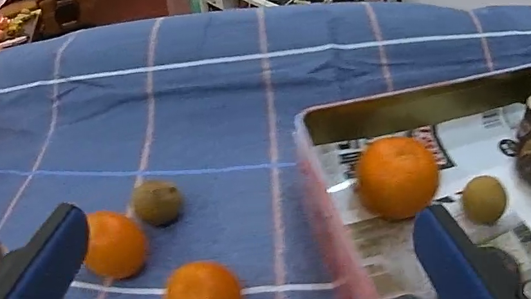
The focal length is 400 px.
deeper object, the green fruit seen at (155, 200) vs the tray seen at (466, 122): The tray.
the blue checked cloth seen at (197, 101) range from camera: 29.1 cm.
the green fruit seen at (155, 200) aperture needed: 2.8 cm.
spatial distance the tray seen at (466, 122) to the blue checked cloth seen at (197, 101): 19.6 cm.
